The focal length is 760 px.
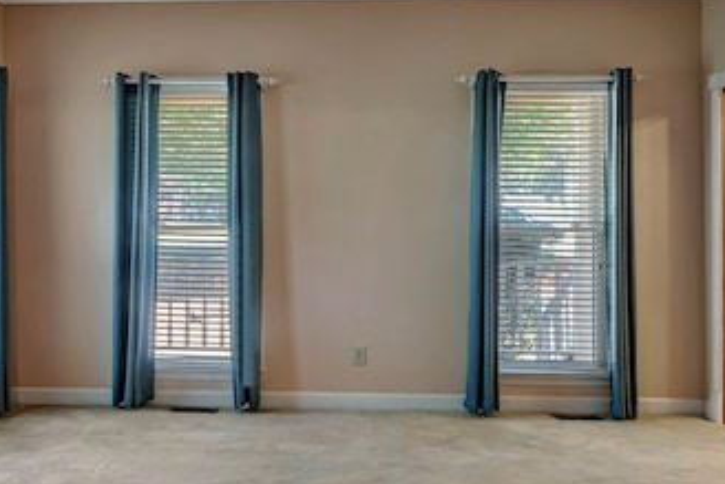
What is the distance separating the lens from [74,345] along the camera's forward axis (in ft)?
16.4

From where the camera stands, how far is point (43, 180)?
497cm

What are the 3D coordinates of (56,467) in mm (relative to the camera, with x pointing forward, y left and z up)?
(3660, 1510, -1109)

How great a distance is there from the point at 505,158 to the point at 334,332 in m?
1.59

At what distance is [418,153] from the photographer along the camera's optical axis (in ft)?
16.4

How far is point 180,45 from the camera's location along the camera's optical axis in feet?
16.3

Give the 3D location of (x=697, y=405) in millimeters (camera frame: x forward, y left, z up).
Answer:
(5061, -2129, -1043)

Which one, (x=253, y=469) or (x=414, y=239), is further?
(x=414, y=239)

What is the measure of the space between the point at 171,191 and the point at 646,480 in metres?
3.24

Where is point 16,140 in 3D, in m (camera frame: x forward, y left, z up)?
(4.97, 2.35, 0.69)

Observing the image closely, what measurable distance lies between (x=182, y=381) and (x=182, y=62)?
83.9 inches

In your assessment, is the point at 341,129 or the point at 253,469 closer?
the point at 253,469

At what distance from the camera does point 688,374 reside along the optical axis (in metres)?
5.08

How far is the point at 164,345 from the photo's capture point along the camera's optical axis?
4995 millimetres

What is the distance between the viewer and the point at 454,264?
501 cm

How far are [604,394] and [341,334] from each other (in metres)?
1.73

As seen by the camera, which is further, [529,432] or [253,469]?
[529,432]

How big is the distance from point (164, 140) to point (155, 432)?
6.21 feet

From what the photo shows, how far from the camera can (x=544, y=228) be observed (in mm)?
5015

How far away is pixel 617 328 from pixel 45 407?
3.72 m

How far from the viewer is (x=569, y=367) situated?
5052 mm
